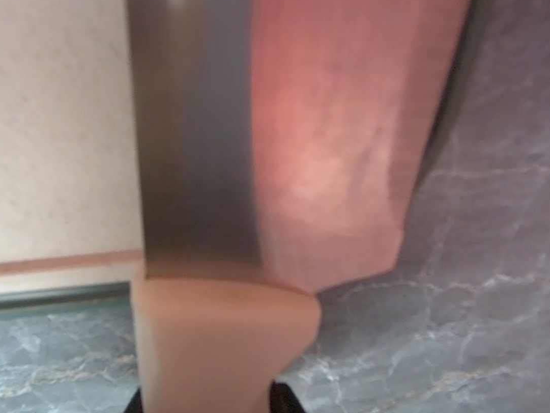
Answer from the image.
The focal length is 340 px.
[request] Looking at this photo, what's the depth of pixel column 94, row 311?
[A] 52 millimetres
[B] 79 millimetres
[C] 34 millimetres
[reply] B
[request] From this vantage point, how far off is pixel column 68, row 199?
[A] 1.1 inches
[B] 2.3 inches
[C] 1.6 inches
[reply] B
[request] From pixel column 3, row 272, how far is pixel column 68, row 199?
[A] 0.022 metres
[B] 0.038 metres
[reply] A
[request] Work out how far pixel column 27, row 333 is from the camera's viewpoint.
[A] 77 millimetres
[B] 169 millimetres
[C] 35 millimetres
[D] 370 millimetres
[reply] A
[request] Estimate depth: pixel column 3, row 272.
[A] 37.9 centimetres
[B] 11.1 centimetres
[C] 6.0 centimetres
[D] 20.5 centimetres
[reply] C
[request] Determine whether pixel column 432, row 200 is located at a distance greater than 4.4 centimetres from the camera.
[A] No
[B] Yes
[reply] B
